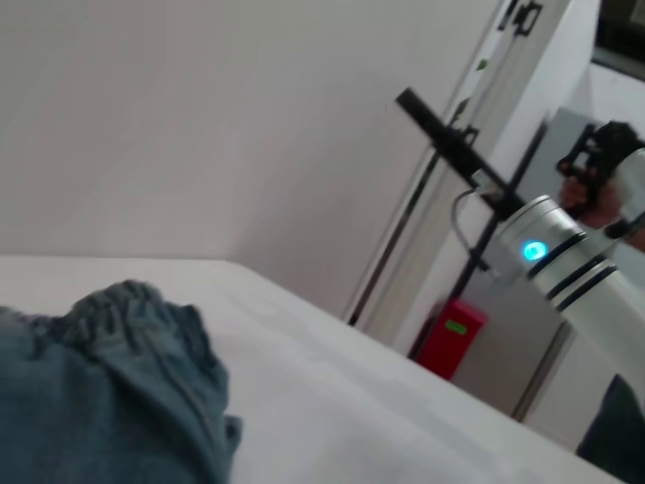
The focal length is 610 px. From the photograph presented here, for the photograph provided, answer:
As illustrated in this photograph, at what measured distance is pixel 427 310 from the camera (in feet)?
7.990

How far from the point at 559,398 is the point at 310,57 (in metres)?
2.243

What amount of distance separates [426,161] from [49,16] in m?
1.063

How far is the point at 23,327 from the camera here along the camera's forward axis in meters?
0.387

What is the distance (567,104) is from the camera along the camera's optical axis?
9.519 ft

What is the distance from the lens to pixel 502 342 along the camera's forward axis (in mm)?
2615

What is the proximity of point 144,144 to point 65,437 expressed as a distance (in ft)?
1.136

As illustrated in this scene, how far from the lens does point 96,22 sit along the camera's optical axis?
474mm

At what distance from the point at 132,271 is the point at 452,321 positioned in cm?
207.9

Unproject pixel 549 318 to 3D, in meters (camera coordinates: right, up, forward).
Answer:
(0.952, -0.291, 2.546)

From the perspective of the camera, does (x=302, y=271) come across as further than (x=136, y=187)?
Yes

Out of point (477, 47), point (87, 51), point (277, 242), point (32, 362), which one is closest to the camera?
point (32, 362)

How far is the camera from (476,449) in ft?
1.897

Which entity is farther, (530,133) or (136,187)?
(530,133)

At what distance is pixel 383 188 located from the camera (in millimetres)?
1268

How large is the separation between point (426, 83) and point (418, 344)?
1.597 meters

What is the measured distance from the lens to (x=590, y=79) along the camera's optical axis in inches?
122.80

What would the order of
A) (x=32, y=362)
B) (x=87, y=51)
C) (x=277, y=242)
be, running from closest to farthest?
1. (x=32, y=362)
2. (x=87, y=51)
3. (x=277, y=242)

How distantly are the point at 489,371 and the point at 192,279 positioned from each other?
2.172 meters

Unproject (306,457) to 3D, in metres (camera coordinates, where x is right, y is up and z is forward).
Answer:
(-0.007, -0.140, 0.412)

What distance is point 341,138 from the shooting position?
3.188ft

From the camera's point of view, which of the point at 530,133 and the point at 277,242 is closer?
the point at 277,242

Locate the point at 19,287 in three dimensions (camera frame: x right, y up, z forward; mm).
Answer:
(-226, -31, 471)
